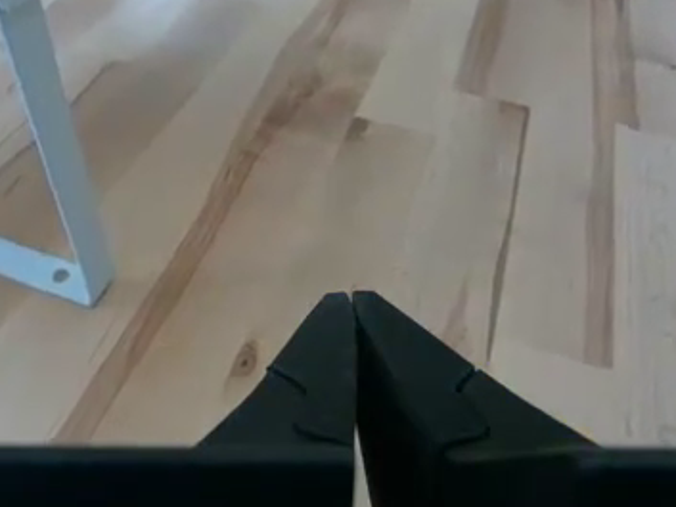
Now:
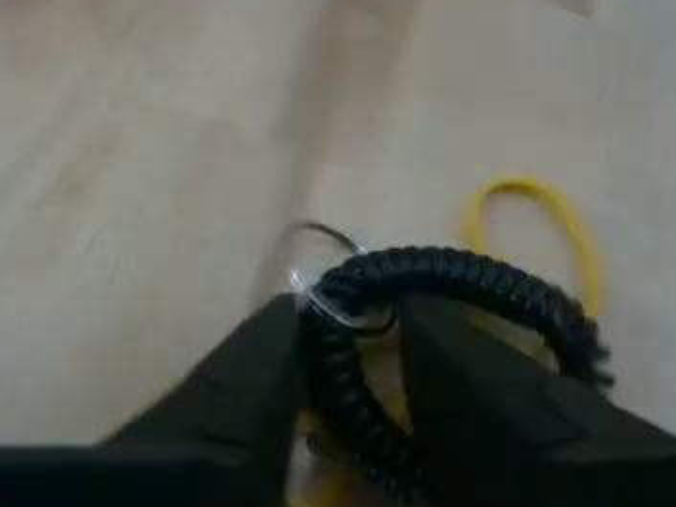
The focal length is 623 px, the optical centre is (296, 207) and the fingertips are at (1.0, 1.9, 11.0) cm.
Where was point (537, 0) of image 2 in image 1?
[570, 358]
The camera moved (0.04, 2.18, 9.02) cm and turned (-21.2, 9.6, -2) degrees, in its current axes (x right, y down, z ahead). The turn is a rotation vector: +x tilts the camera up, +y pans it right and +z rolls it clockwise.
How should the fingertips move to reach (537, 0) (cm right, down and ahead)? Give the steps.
In image 1: (570, 358)
Lens distortion: small
Without the rotation = (570, 358) rotated by (21.2, -9.6, 2) degrees = (447, 129)
Shift in y = 129 - 0 = 129 px
Pixels from centre = 129 - 207 = -78 px
Depth = (focal length · move down - pixels from centre · move ahead) / shift = (623 · 2.18 - (-78) · 9.02) / 129 = (1358.14 - (-703.56)) / 129 = 2061.7 / 129 = 16.0 cm
Right of the camera = (x - centre x) · depth / focal length = (537 - 296) · 16.0 / 623 = 6.2 cm
Down from the camera = (y - centre y) · depth / focal length = (0 - 207) · 16.0 / 623 = -5.3 cm
Offset = (right, down, depth) - fingertips = (6.2, -5.3, 16.0) - (1.0, 1.9, 11.0) = (5.2, -7.2, 5.0) cm
Between the fingers? no
